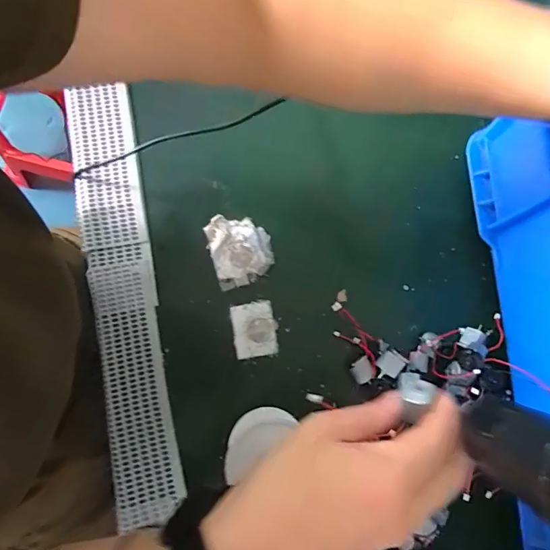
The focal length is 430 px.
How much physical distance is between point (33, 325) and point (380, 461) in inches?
8.14

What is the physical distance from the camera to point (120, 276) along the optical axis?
0.371 meters

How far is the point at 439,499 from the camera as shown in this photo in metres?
0.199

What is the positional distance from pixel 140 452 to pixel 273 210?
269 millimetres

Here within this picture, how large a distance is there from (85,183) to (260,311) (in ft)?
0.637

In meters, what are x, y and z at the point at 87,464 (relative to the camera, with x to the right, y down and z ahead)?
(-0.180, 0.182, 0.410)

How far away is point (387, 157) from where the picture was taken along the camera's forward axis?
1.363 feet

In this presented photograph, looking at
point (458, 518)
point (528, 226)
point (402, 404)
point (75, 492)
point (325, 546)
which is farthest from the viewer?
point (458, 518)

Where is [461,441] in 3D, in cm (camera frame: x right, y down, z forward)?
(8.6, 7.7, 19.8)

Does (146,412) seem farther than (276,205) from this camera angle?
No

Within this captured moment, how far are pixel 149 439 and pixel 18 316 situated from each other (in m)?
0.161

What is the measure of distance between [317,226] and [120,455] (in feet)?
0.947

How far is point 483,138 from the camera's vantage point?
1.247ft

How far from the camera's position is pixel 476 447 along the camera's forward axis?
188mm

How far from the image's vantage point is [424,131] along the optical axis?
39.7 cm

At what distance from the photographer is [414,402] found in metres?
0.223

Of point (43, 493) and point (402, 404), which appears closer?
point (402, 404)

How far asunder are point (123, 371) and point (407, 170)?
0.320 meters

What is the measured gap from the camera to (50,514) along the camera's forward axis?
376mm

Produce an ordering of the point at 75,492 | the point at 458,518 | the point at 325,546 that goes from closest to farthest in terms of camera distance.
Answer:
the point at 325,546 → the point at 75,492 → the point at 458,518

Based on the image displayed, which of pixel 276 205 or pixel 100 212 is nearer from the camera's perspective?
pixel 100 212

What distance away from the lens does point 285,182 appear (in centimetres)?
45.0

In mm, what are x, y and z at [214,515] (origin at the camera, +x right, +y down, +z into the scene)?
(-29, 116, 205)
